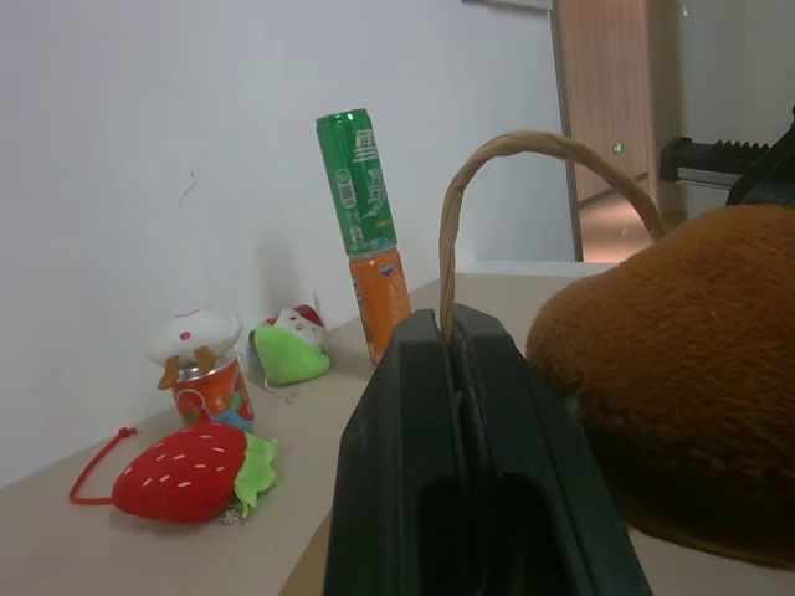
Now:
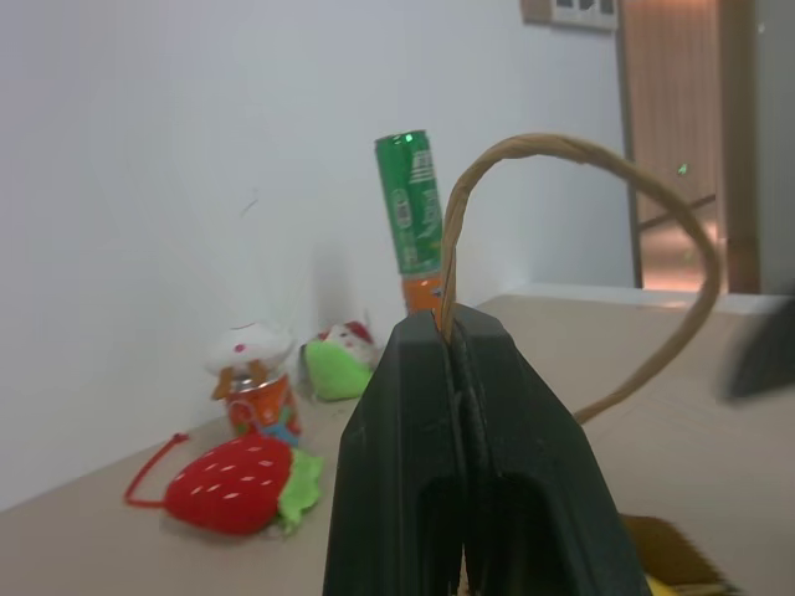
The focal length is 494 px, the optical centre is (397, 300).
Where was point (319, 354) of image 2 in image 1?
[269, 339]
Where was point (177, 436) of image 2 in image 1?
[123, 431]
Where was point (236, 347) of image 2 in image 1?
[181, 334]
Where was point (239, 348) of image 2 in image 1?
[184, 336]
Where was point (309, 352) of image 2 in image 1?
[259, 337]
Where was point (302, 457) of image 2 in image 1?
[256, 441]
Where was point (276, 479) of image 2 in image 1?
[231, 465]
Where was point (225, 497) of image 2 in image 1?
[178, 486]
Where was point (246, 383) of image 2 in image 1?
[194, 371]
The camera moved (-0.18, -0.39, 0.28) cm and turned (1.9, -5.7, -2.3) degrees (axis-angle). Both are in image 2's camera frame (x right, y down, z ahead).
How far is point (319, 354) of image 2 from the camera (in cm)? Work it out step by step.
In image 1: (269, 339)
Lens distortion: small
Corrected for the turn = (269, 339) rotated by (-1.9, 5.7, 2.3) degrees = (318, 350)
Shift in y = 350 − 354 = -4 px, too small to triangulate
Depth by eye ≈ 57.4 cm
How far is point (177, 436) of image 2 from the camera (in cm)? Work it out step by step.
In image 1: (123, 431)
Lens distortion: small
Corrected for the turn = (123, 431) rotated by (-1.9, 5.7, 2.3) degrees = (177, 432)
Shift in y = 432 − 436 = -4 px, too small to triangulate
Depth by eye ≈ 54.8 cm
